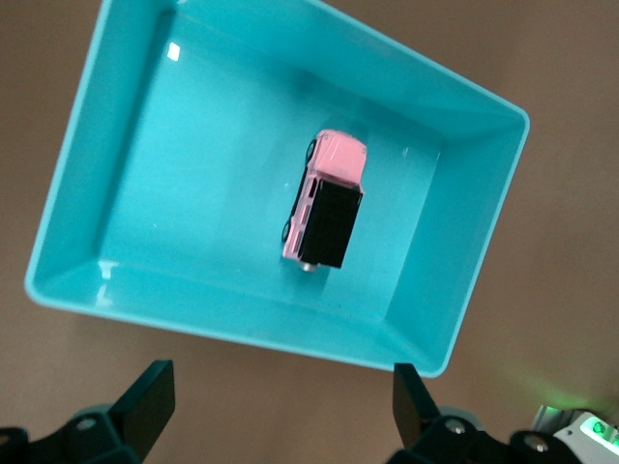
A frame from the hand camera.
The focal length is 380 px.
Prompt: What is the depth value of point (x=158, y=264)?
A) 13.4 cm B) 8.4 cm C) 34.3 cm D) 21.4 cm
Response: C)

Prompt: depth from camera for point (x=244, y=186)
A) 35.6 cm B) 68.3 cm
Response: A)

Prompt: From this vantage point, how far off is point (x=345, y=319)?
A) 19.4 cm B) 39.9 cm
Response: B)

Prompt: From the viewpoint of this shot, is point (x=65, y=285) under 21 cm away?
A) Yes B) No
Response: B)

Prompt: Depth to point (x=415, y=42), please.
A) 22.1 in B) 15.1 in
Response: B)

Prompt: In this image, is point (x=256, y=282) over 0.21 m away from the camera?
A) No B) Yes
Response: B)

